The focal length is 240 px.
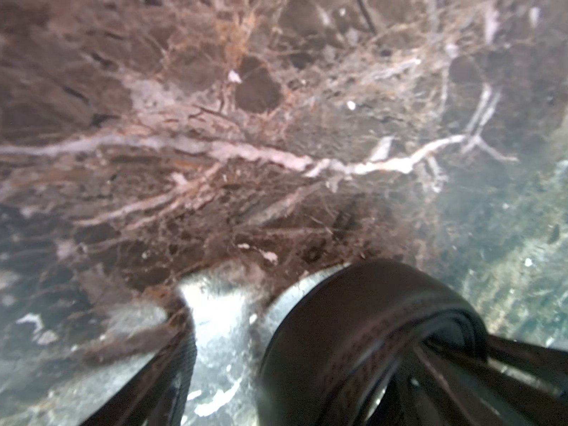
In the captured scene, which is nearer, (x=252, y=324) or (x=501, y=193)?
(x=252, y=324)

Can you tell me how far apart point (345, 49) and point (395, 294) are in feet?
0.294

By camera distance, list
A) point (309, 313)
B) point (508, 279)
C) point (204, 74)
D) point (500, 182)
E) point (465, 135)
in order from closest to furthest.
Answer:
point (204, 74) < point (309, 313) < point (465, 135) < point (500, 182) < point (508, 279)

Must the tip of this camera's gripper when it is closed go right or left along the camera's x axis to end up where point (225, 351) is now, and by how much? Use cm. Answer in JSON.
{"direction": "left", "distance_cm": 3.0}

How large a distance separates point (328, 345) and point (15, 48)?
12.1 centimetres

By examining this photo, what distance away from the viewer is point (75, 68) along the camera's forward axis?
0.067 m

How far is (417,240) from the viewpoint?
0.432ft

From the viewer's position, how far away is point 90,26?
65mm

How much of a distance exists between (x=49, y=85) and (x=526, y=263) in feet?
0.931

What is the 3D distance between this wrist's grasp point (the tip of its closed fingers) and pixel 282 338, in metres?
0.006

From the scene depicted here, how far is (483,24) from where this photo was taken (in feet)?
0.344

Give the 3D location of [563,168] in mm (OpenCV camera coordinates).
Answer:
(195, -29, 159)

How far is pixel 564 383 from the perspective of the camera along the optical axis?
0.285ft

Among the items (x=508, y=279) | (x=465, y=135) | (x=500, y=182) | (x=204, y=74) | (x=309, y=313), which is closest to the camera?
(x=204, y=74)

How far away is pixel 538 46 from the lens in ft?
0.392

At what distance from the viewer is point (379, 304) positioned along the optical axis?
90 mm

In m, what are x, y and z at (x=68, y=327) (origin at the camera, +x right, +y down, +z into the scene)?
(-0.074, 0.037, 0.086)

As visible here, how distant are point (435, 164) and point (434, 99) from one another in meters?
0.029

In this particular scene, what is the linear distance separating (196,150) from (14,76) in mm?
46

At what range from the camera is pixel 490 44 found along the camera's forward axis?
109 millimetres

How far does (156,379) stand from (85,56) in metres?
0.088

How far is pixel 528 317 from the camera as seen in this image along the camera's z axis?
20.7 cm

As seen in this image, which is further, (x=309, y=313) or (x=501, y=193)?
(x=501, y=193)

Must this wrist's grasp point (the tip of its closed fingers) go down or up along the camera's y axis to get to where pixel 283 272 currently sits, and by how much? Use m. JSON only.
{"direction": "up", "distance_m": 0.023}

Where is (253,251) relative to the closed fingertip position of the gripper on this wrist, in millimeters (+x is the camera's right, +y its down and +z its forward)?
(-16, -33, 5)

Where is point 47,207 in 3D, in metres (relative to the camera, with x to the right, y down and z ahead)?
(-0.071, -0.002, 0.075)
